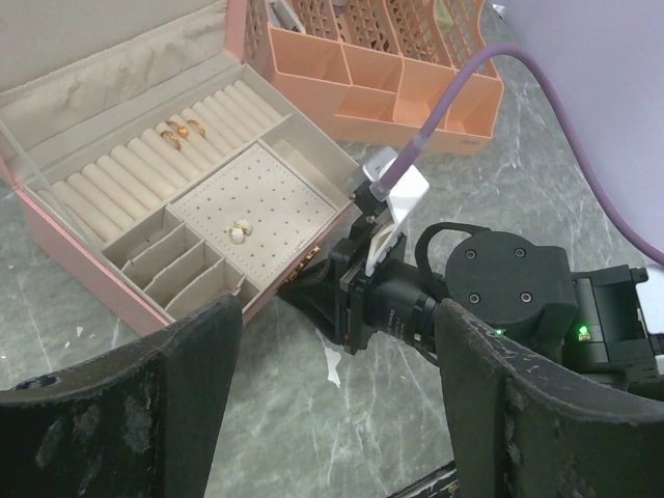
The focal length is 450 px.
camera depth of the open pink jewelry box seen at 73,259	33.4 centimeters.
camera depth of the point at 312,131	43.3 centimeters.
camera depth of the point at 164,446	9.1 centimeters.
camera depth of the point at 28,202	30.5 centimeters.
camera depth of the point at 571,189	70.8 centimeters.
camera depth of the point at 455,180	60.4 centimeters.
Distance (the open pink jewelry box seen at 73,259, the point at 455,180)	46.0 centimeters.
